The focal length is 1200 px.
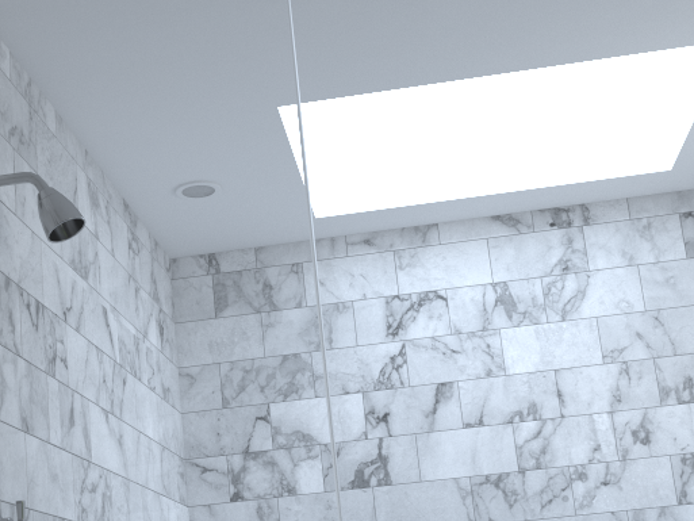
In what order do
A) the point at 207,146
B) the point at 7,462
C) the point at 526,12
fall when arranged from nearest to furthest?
the point at 7,462 < the point at 526,12 < the point at 207,146

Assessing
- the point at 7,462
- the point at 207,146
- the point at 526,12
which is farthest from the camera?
the point at 207,146

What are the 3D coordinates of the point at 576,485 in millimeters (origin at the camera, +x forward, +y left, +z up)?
(5864, -1121, -1097)

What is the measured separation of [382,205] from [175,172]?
118 centimetres

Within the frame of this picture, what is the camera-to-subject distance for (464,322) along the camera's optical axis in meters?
6.53

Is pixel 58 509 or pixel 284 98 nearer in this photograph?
pixel 58 509

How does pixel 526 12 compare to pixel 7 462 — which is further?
pixel 526 12

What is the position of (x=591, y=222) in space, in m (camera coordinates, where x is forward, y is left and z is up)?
(6.74, -1.34, 0.20)

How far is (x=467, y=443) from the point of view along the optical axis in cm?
611

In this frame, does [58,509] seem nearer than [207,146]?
Yes

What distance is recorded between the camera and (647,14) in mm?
6141

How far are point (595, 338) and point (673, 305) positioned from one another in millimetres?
440

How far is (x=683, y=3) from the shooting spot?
240 inches

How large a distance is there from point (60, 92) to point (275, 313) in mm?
1688

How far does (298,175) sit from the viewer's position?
21.9 feet

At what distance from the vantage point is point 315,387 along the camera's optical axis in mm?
6477

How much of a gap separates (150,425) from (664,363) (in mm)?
2653

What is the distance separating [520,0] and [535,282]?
4.85 feet

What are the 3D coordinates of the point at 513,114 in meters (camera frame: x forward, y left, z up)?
(7.01, -0.94, 0.83)

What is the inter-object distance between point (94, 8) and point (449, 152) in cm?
212

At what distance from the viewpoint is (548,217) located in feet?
22.3

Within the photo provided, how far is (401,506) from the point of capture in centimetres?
597

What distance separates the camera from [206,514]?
618 centimetres
